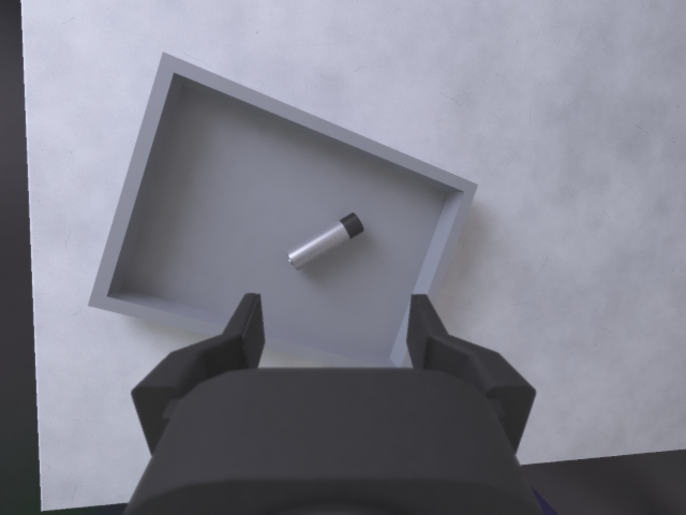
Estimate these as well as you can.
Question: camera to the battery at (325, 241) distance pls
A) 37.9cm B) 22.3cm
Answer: B

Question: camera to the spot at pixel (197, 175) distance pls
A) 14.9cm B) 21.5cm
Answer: B

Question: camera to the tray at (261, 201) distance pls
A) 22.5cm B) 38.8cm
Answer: A

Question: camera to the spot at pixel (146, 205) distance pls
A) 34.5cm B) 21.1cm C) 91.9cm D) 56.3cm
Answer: B

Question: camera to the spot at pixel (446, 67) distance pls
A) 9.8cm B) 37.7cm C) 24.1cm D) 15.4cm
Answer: C

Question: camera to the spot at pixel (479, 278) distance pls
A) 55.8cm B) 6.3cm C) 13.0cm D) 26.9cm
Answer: D

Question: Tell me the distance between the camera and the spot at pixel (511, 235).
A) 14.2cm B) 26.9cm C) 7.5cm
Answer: B

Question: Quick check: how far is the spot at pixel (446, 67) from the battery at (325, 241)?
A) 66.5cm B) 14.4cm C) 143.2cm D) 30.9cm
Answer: B

